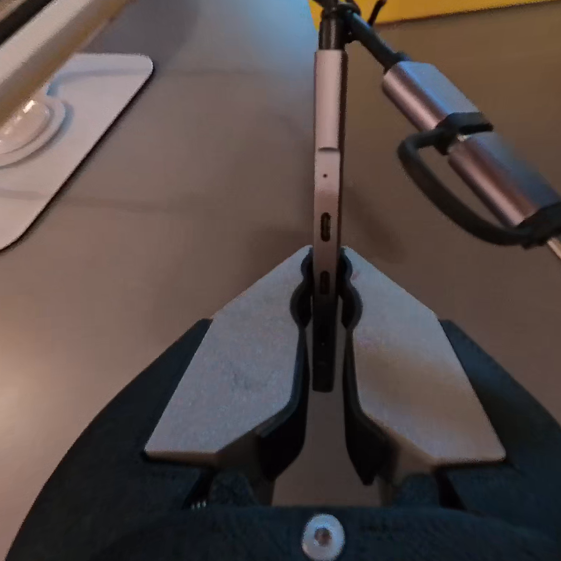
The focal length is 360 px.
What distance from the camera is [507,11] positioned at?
0.878 feet

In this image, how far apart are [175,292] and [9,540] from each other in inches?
5.25

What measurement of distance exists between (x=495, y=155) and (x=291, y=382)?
0.069 m

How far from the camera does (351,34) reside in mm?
103

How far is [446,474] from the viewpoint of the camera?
58 mm

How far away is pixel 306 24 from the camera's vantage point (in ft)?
1.087

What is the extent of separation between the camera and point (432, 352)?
0.264ft

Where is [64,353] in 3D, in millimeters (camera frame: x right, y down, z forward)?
(-120, 42, 225)

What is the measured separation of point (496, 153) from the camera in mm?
79

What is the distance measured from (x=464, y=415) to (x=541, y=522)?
20mm

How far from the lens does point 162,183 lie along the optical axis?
276 mm

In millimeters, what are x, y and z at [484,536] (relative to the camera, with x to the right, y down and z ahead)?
(28, 35, 46)

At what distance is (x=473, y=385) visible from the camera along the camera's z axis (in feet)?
0.236

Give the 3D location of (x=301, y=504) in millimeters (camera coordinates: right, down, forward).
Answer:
(10, 94, 152)

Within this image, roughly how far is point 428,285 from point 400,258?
22 millimetres

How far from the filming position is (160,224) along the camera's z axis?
256mm

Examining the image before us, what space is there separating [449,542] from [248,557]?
27 mm
